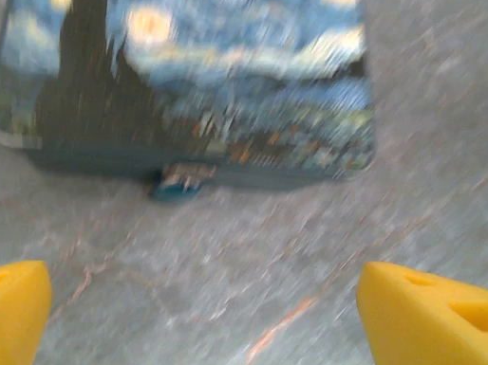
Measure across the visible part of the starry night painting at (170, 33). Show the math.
Actual span ≈ 16.9 cm
Endpoints: (8, 16), (364, 55)
Span in the image = sqrt((364 - 8)^2 + (55 - 16)^2) = 358 px
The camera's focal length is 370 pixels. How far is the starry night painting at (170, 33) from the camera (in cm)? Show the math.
Distance = focal length * actual span / span in the image = 370 * 16.9 / 358 = 17.5 cm
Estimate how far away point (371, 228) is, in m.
0.250
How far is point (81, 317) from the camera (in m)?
0.198
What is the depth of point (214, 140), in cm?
16.1
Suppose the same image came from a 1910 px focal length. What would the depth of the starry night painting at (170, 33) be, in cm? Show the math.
Distance = focal length * actual span / span in the image = 1910 * 16.9 / 358 = 90.2 cm
